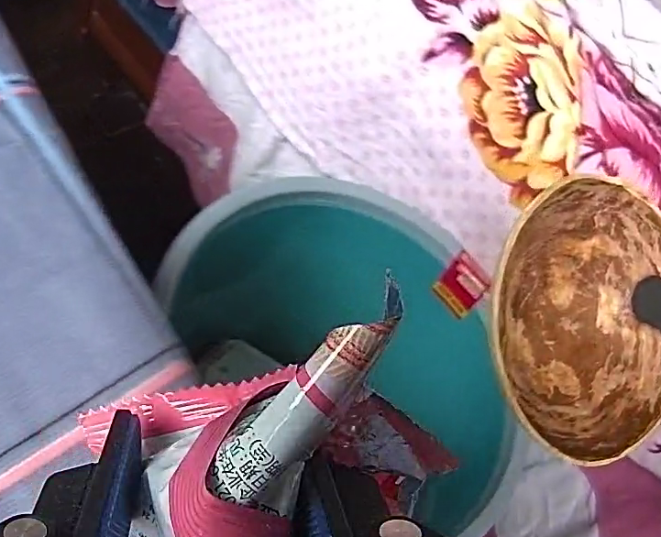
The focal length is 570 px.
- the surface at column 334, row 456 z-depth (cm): 10.6
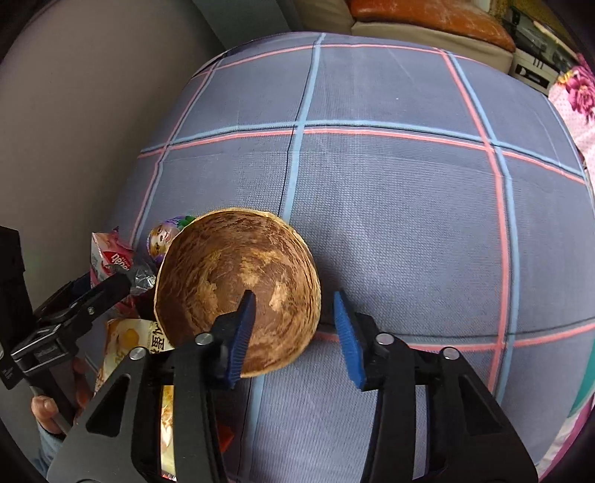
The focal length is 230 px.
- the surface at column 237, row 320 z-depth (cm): 9.1
